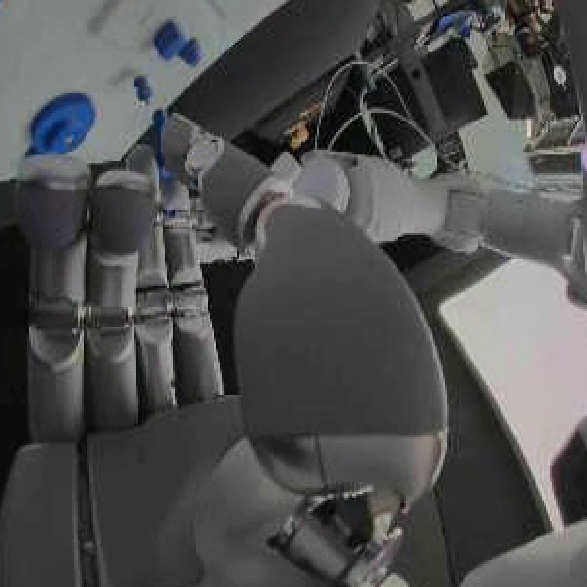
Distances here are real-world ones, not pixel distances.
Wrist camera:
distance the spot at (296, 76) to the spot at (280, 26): 24.7 centimetres.
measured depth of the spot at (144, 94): 16.7 centimetres.
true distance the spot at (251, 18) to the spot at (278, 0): 3.4 centimetres.
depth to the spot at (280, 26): 25.7 centimetres.
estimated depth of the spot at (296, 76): 48.1 centimetres.
